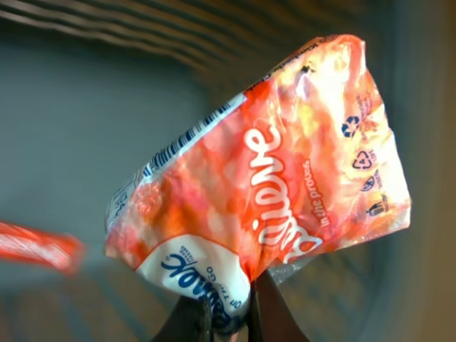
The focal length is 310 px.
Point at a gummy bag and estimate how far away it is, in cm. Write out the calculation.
Pixel: (274, 188)
Edge pixels: (213, 113), (300, 257)
Size in the image = √((300 - 213)² + (257 - 113)²) = 168 px
Physical size ≈ 4.3 cm
Distance from the camera = focal length · physical size / size in the image = 310 · 4.3 / 168 = 7.9 cm
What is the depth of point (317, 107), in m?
0.08
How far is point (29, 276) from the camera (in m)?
0.28
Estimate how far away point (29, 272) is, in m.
0.28
